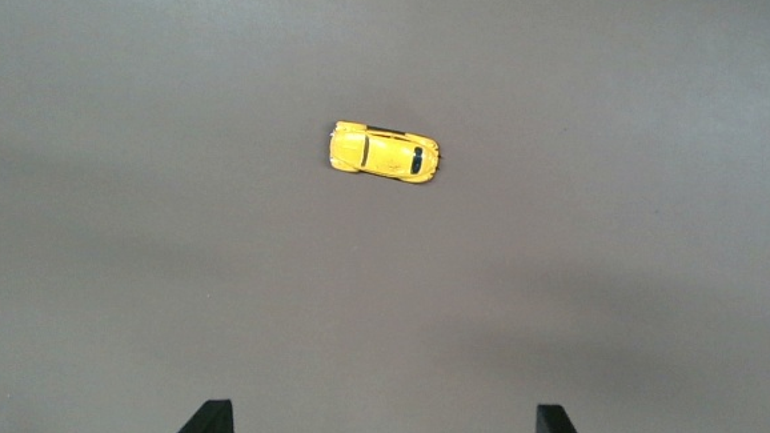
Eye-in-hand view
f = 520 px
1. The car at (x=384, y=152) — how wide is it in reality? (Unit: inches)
1.8 inches
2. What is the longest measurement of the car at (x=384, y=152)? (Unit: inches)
4.3 inches
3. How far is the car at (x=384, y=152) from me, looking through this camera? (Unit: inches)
19.2 inches
